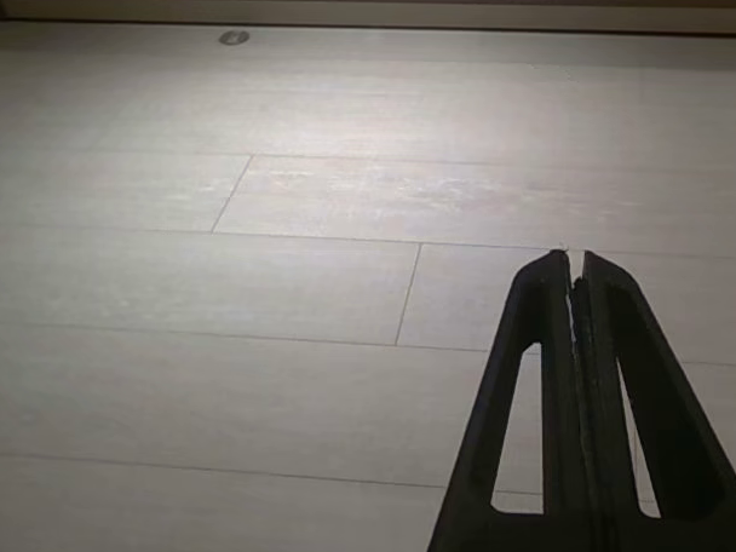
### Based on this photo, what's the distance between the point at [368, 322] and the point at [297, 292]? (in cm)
roughly 11.9 cm

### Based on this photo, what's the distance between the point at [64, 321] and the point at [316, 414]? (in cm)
roughly 39.5 cm

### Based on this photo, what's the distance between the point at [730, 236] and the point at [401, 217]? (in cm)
roughly 47.9 cm

